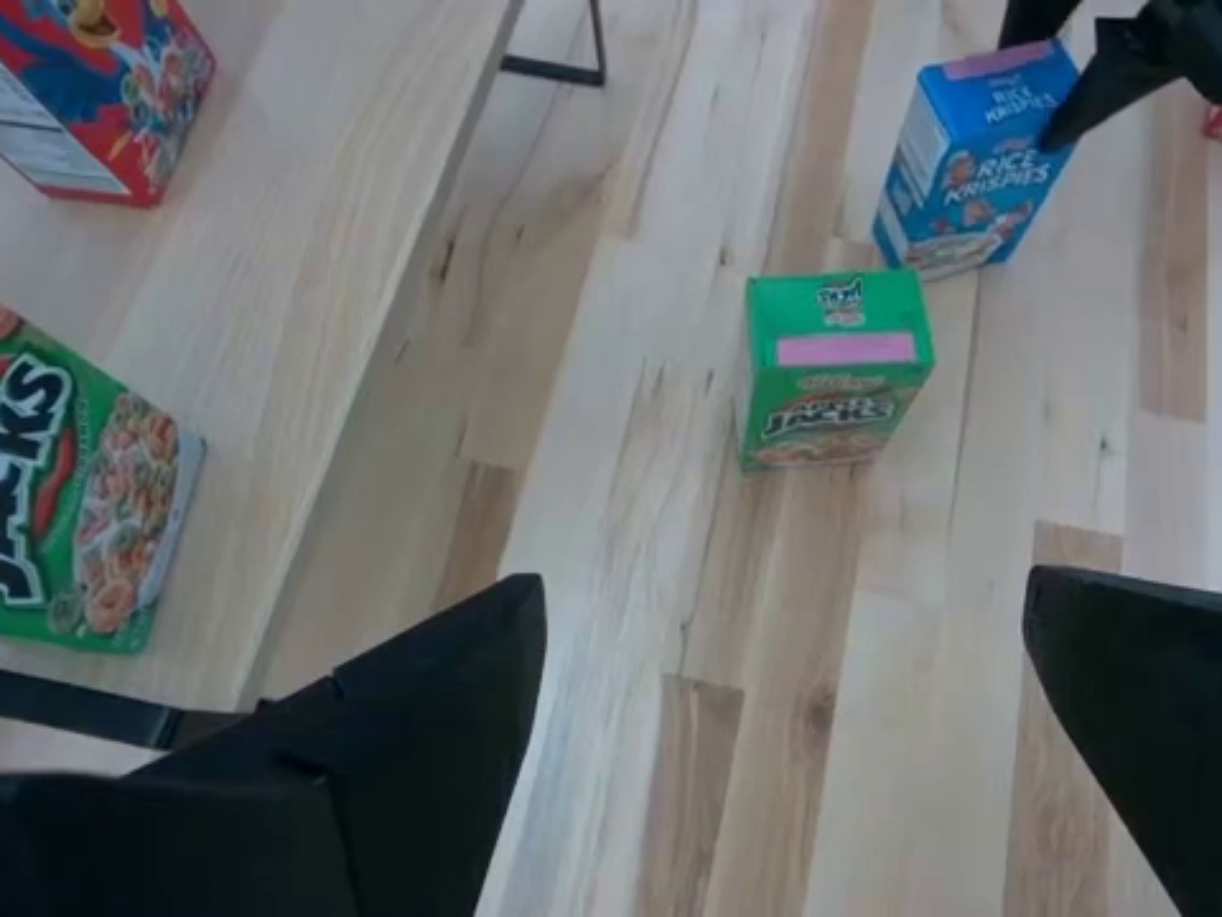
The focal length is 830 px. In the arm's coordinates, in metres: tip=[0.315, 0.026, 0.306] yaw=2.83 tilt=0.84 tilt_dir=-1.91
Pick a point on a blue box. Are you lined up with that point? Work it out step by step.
Blue box: pixel (973, 174)
Going straight down, the gripper lands at: (720, 819)
Gap right in the picture ≈ 0.118 m
Gap up in the picture ≈ 0.267 m
Picture right, in the arm's axes = (cos(yaw), sin(yaw)) = (cos(2.83), sin(2.83)) = (-0.952, 0.307)
Picture up, in the arm's axes = (-sin(yaw), cos(yaw)) = (-0.307, -0.952)
Move = gap right × picture right + gap up × picture up = 0.118 × (-0.952, 0.307) + 0.267 × (-0.307, -0.952) = (-0.194, -0.218) m
New position = tip + move = (0.315, 0.026) + (-0.194, -0.218) = (0.121, -0.192) m
Length of the move = √((-0.194)² + (-0.218)²) = 0.292 m
Lined up (within 0.02 m)? 0.292 ≥ 0.02, so no
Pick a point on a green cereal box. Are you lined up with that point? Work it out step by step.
Green cereal box: pixel (838, 332)
Going straight down, the gripper lands at: (720, 819)
Gap right in the picture ≈ 0.044 m
Gap up in the picture ≈ 0.163 m
Picture right, in the arm's axes = (cos(yaw), sin(yaw)) = (cos(2.83), sin(2.83)) = (-0.952, 0.307)
Picture up, in the arm's axes = (-sin(yaw), cos(yaw)) = (-0.307, -0.952)
Move = gap right × picture right + gap up × picture up = 0.044 × (-0.952, 0.307) + 0.163 × (-0.307, -0.952) = (-0.092, -0.142) m
New position = tip + move = (0.315, 0.026) + (-0.092, -0.142) = (0.223, -0.116) m
Length of the move = √((-0.092)² + (-0.142)²) = 0.169 m
Lined up (within 0.02 m)? 0.169 ≥ 0.02, so no
